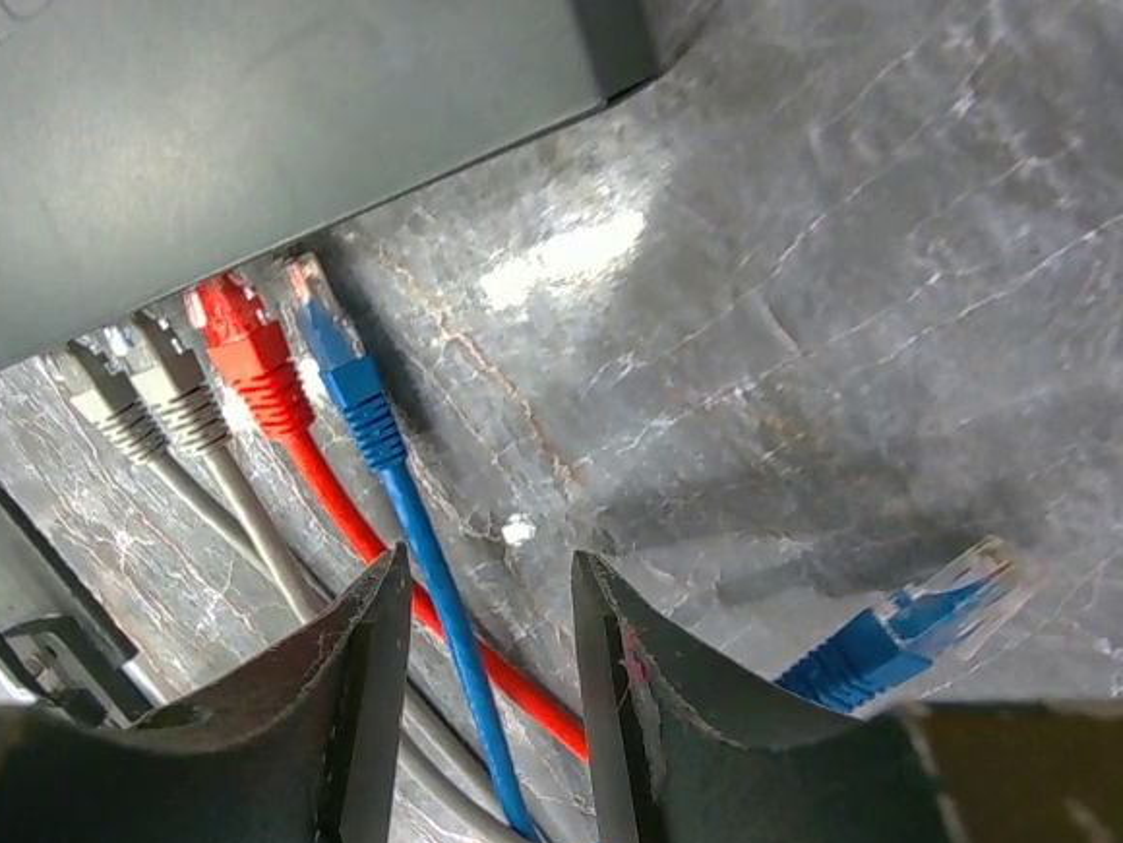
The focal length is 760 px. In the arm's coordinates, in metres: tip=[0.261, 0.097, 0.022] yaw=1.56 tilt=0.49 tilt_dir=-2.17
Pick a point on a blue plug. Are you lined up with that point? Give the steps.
Blue plug: pixel (326, 326)
Spot straight below the gripper: (520, 526)
Offset right in the picture: about -0.037 m
Offset up in the picture: about 0.043 m
Picture right, in the arm's axes = (cos(yaw), sin(yaw)) = (cos(1.56), sin(1.56)) = (0.011, 1.000)
Picture up, in the arm's axes = (-sin(yaw), cos(yaw)) = (-1.000, 0.011)
Move = offset right * picture right + offset up * picture up = -0.037 * (0.011, 1.000) + 0.043 * (-1.000, 0.011) = (-0.043, -0.037) m
Target = tip + move = (0.261, 0.097) + (-0.043, -0.037) = (0.218, 0.060) m
Length of the move = sqrt((-0.043)^2 + (-0.037)^2) = 0.057 m
Lined up (within 0.02 m)? 0.057 >= 0.02, so no
